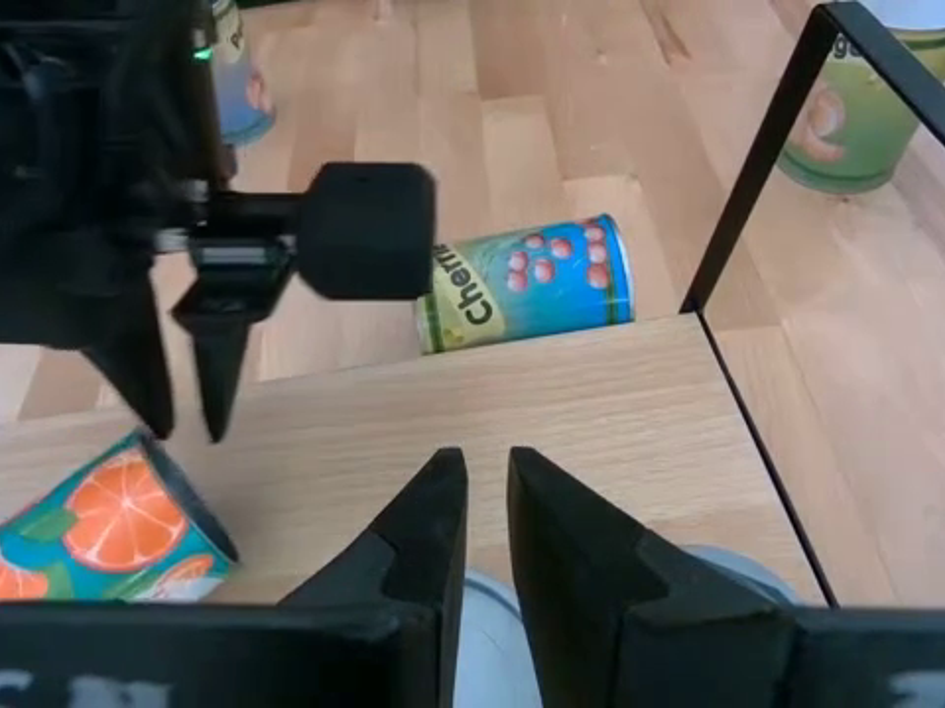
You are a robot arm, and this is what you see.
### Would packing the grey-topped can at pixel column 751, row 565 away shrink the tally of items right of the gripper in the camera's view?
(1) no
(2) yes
2

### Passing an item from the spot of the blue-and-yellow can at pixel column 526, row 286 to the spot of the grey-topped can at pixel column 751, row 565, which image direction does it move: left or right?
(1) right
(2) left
1

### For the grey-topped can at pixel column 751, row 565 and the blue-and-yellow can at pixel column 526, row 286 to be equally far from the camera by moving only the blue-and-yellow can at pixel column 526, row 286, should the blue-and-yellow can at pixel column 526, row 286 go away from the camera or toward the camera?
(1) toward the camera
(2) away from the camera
1

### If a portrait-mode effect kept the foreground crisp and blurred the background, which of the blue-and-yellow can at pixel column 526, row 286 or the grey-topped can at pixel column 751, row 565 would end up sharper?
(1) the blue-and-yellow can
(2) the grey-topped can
2

